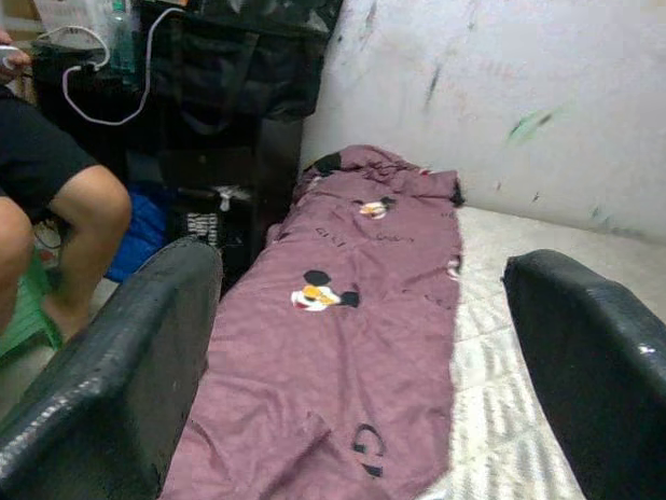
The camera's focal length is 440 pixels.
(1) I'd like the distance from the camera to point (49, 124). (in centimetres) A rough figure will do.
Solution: Point (49, 124) is at a depth of 89 cm.
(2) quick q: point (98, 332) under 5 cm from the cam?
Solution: No
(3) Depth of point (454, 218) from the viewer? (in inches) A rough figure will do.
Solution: Point (454, 218) lies at roughly 48 in from the camera.
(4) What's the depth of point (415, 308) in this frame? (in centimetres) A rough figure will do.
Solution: In this image, the depth of point (415, 308) is roughly 79 cm.
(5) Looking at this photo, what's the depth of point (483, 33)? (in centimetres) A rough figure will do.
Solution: Relative to the camera, point (483, 33) sits at a depth of 125 cm.
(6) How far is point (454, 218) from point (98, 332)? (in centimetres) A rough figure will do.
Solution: The actual distance between point (454, 218) and point (98, 332) is close to 122 cm.
